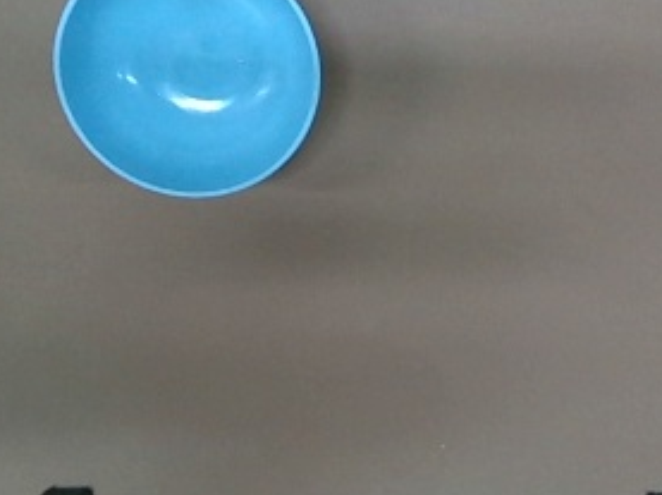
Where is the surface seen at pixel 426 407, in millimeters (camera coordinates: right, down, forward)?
(63, 102, 606)

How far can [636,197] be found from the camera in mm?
545

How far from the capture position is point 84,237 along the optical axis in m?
0.57

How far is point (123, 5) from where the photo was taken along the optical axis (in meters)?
0.48

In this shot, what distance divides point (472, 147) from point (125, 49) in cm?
20.1

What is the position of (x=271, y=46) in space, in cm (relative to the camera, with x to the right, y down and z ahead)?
(-3.2, -10.9, 50.0)

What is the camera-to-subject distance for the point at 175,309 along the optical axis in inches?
23.07

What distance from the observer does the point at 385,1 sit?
507 millimetres

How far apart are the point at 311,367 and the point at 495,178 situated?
0.550ft

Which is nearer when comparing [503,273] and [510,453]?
[503,273]

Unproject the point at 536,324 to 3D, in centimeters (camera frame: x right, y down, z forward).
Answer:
(13.0, 4.8, 58.1)

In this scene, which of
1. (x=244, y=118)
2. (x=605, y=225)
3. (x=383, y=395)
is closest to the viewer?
(x=244, y=118)

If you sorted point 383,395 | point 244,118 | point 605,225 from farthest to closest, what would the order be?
point 383,395, point 605,225, point 244,118

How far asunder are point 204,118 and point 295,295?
0.415 ft

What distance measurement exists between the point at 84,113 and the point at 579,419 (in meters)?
0.36

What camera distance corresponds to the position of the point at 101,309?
1.928 feet

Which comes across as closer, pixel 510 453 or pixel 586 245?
pixel 586 245

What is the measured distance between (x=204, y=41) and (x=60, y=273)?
17.4 cm

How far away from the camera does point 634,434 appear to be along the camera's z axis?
0.61 m

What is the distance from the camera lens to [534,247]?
1.839 feet

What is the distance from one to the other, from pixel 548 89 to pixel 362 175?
120mm

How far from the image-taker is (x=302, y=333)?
1.932 feet
